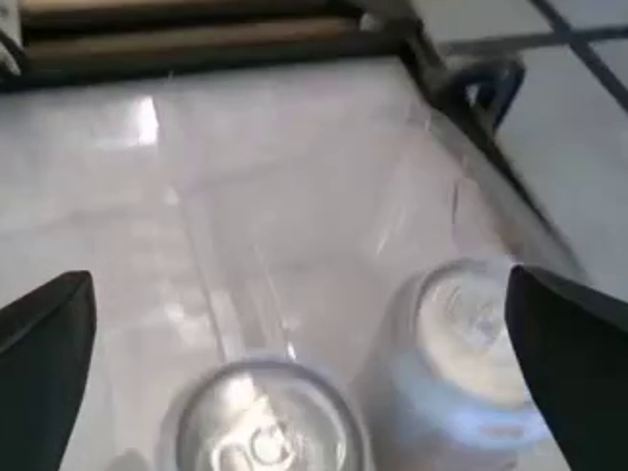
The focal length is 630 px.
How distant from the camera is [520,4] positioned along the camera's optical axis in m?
2.09

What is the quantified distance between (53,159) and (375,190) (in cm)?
20.4

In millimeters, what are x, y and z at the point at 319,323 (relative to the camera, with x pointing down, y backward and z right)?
(47, -344, 2)

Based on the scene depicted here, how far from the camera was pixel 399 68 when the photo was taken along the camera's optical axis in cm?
47.8

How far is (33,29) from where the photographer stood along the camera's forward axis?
424 millimetres

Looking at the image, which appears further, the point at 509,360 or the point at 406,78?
the point at 406,78

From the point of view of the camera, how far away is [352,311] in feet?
1.15

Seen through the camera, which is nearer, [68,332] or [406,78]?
[68,332]

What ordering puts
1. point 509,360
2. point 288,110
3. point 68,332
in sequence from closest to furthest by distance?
point 68,332 < point 509,360 < point 288,110

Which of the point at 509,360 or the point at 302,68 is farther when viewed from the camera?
the point at 302,68

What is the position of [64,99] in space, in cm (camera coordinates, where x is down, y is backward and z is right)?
(-9.2, -40.5, -16.9)

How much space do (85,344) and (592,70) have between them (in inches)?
82.38

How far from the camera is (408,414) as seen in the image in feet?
0.72

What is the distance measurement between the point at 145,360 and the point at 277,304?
0.08 metres

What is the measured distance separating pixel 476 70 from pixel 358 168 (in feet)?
0.38

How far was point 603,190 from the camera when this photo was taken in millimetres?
1650

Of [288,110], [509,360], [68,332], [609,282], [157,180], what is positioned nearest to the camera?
[68,332]

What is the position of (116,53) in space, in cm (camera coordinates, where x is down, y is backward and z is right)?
(-12.8, -42.3, -13.8)

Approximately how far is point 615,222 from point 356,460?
62.39 inches

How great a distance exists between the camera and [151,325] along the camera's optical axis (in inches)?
12.81

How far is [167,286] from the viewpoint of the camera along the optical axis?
1.114ft

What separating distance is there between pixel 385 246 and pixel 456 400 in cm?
18.4

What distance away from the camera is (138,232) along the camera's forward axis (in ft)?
1.17
